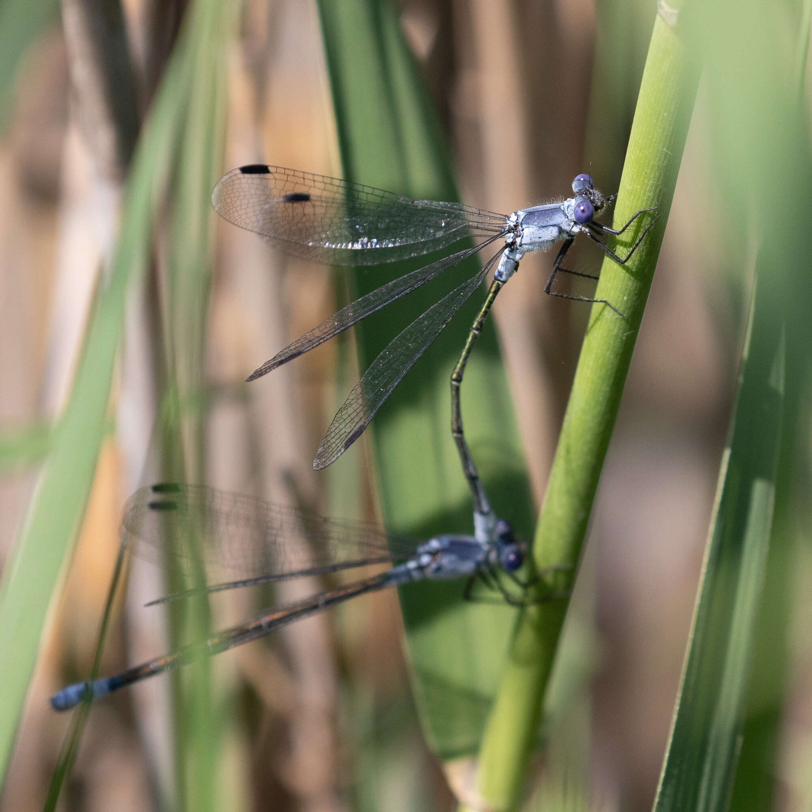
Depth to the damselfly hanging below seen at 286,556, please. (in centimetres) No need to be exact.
10 cm or so.

